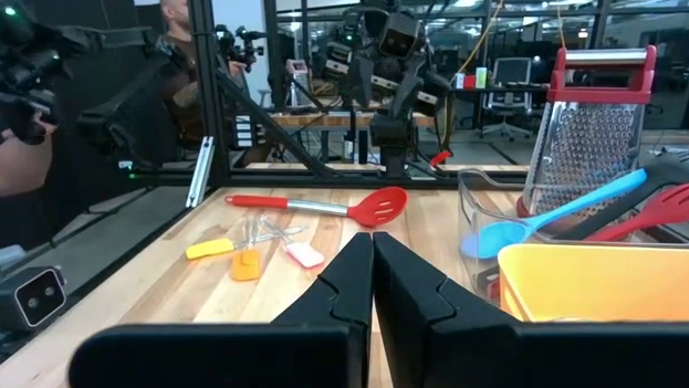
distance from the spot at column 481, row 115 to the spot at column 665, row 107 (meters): 2.282
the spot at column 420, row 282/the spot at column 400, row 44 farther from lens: spot at column 400, row 44
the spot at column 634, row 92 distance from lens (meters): 0.443
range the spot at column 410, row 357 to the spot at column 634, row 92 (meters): 0.534
